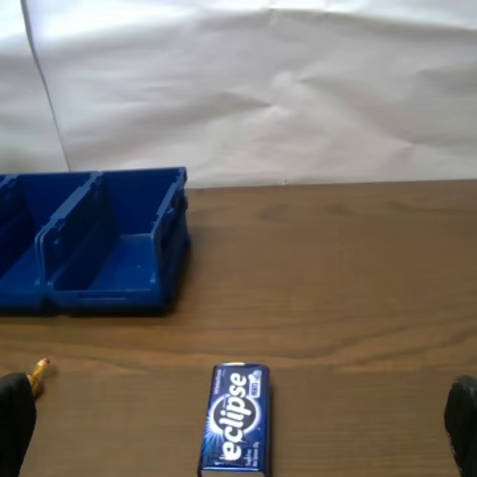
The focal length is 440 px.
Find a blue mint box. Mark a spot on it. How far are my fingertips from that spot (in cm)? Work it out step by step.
Where the fingertips would meet: pixel (245, 376), depth: about 9.9 cm
Blue mint box: pixel (236, 439), depth: about 24.8 cm
Ahead = object depth - fingertip depth = 24.8 - 9.9 = 14.9 cm
Right of the fingertips: about -0.4 cm
Down from the fingertips: about 8.2 cm
Total distance = sqrt(ahead^2 + right^2 + down^2) = sqrt(14.9^2 + (-0.4)^2 + 8.2^2) = 17.0 cm
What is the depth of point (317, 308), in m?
0.38
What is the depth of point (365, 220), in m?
0.51
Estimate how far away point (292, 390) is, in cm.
30.7
